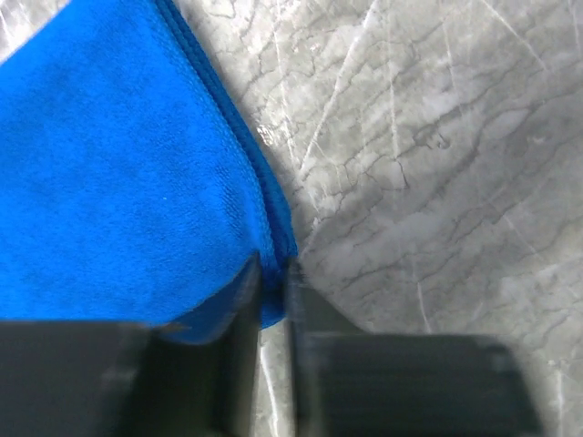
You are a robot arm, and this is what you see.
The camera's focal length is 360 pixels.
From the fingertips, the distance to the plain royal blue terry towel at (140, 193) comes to 2.6 inches.
